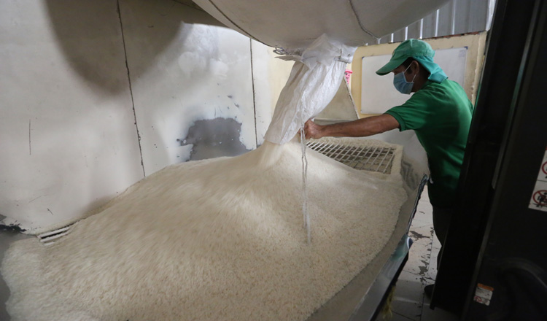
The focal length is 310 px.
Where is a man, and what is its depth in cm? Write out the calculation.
Location: (424, 118)
Edge pixels: (396, 48), (431, 291)
Size in the image = sqrt((431 - 396)**2 + (291 - 48)**2) = 246 px
Physical size ~ 146.7 cm
Distance = focal length * physical size / size in the image = 310 * 146.7 / 246 = 184.9 cm
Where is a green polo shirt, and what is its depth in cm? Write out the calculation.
Location: (438, 133)
Edge pixels: (432, 82), (447, 206)
Size in the image = sqrt((447 - 432)**2 + (206 - 82)**2) = 125 px
Physical size ~ 72.8 cm
Distance = focal length * physical size / size in the image = 310 * 72.8 / 125 = 180.5 cm
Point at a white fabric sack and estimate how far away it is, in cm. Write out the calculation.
Location: (308, 87)
Edge pixels: (273, 142), (337, 43)
Size in the image = sqrt((337 - 273)**2 + (142 - 43)**2) = 118 px
Physical size ~ 66.1 cm
Distance = focal length * physical size / size in the image = 310 * 66.1 / 118 = 173.7 cm
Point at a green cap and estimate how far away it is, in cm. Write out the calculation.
Location: (416, 54)
Edge pixels: (392, 55), (445, 74)
Size in the image = sqrt((445 - 392)**2 + (74 - 55)**2) = 56 px
Physical size ~ 34.7 cm
Distance = focal length * physical size / size in the image = 310 * 34.7 / 56 = 192.1 cm
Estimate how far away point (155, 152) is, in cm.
247.8
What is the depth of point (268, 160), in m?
2.039
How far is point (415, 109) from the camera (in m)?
1.754
